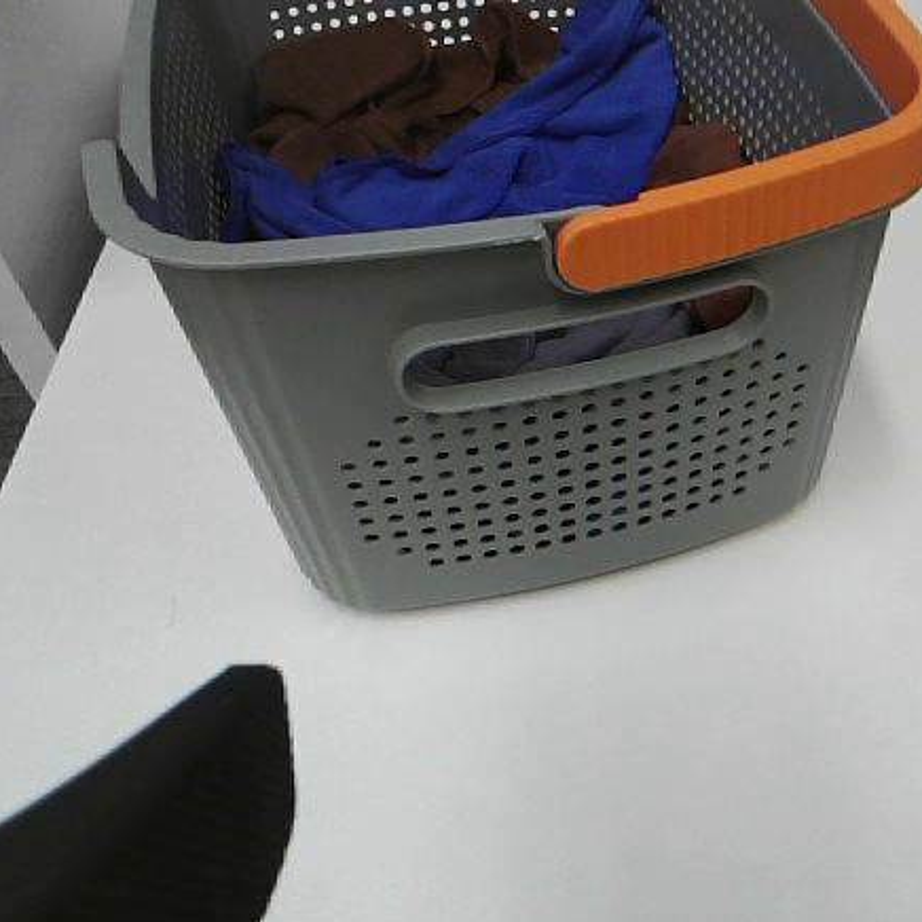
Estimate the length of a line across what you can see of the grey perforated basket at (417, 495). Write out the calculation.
Actual size ≈ 22.2 cm
Opposite edges: (174, 304), (863, 304)
Apparent size = 863 - 174 = 689 px
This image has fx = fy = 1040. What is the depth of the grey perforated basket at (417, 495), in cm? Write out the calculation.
Depth = focal length × actual size / apparent size = 1040 × 22.2 / 689 = 33.5 cm
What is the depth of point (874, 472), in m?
0.474
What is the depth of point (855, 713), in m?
0.394
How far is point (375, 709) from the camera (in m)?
0.400
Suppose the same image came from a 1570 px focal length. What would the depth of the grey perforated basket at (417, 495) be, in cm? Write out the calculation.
Depth = focal length × actual size / apparent size = 1570 × 22.2 / 689 = 50.6 cm
